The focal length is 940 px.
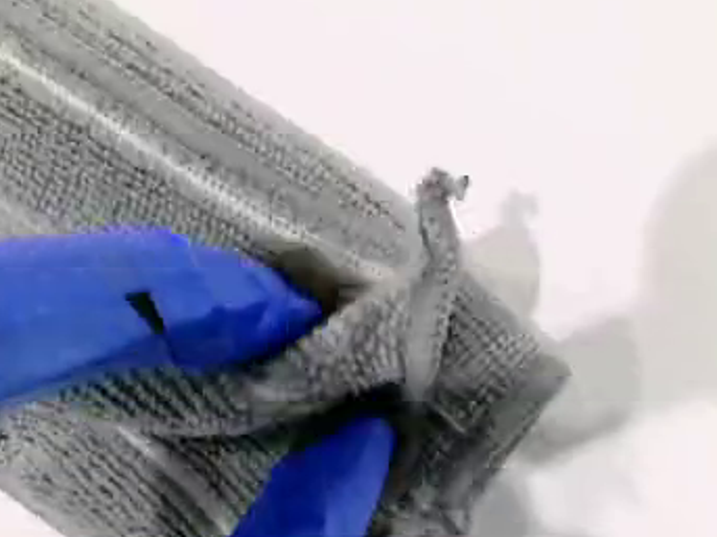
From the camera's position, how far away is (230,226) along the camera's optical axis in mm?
151

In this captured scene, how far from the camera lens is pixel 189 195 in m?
0.152

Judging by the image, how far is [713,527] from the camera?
0.161 meters

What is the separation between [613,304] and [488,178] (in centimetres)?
3.1

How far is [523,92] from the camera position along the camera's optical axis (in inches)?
6.01

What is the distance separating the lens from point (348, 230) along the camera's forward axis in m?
0.150

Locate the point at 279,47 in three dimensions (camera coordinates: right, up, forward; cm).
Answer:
(-1.3, 3.6, 16.1)

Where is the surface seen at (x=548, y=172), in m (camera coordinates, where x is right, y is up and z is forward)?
(0.032, 0.016, 0.156)

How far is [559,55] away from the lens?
149mm

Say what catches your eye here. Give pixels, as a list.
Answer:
- towel (19,103)

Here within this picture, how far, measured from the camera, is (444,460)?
0.500ft

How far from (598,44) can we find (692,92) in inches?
0.64

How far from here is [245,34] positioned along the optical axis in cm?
16.2

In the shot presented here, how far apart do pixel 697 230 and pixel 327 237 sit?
0.060 meters
